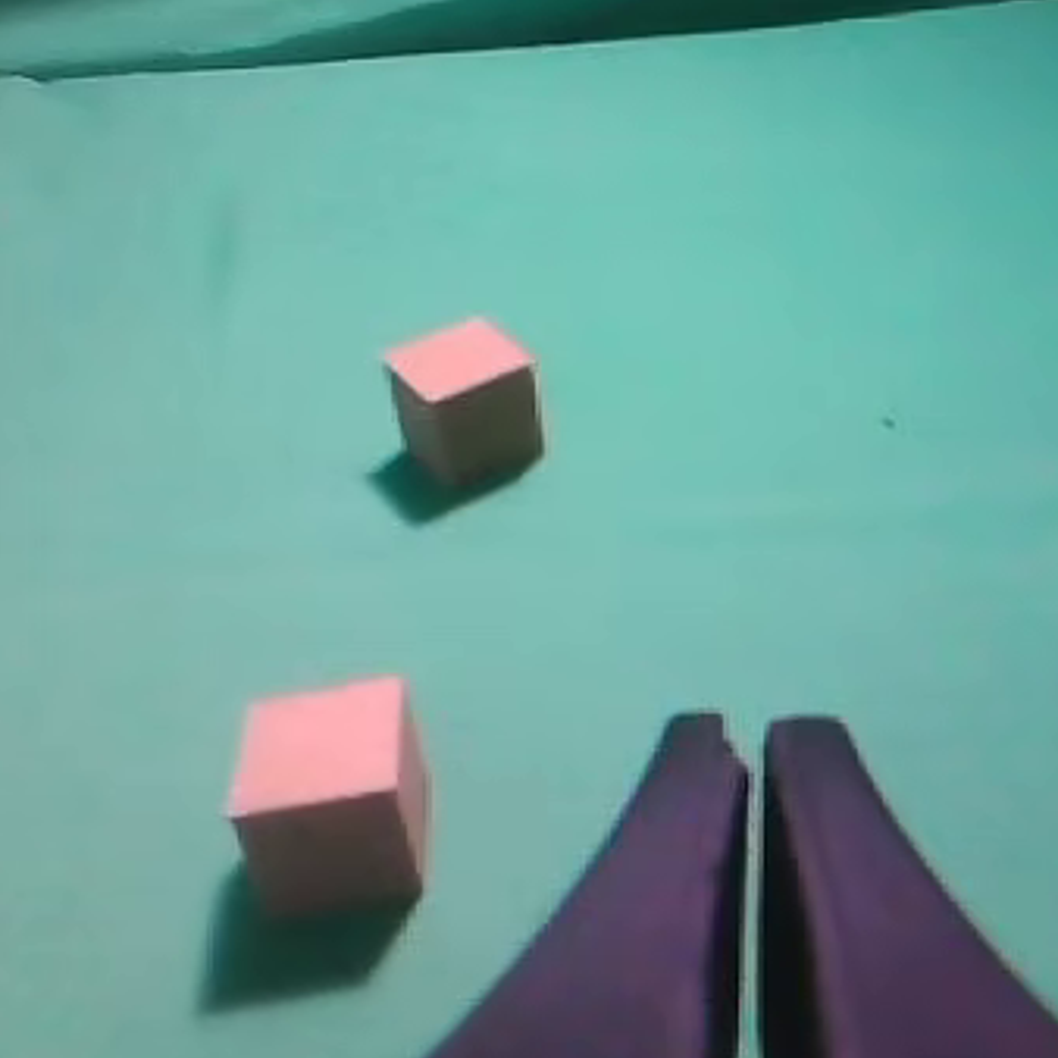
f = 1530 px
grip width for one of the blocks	1.5 inches
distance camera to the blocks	15.7 inches
